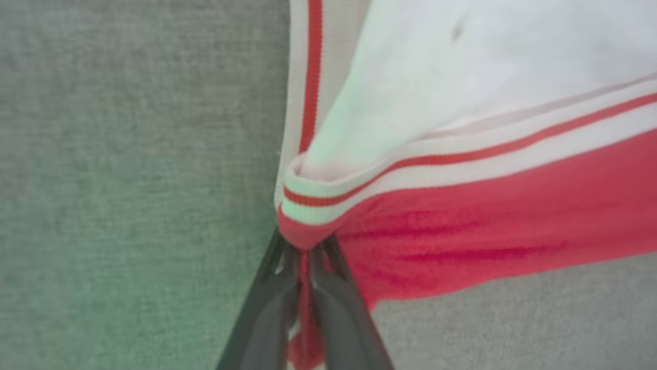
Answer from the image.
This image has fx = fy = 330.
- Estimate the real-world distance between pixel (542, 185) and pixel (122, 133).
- 139 mm
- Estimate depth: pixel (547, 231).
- 132 mm
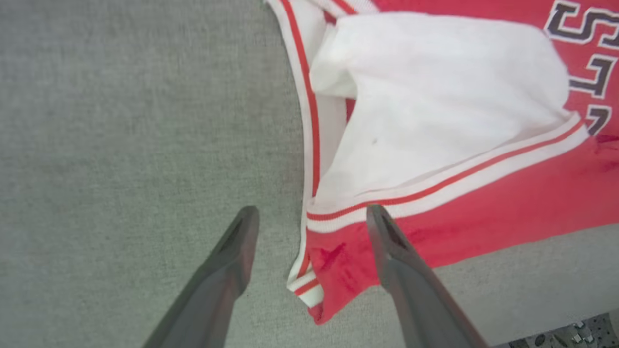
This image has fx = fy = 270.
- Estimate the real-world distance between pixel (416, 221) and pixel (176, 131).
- 132 mm
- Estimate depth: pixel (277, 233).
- 154 mm
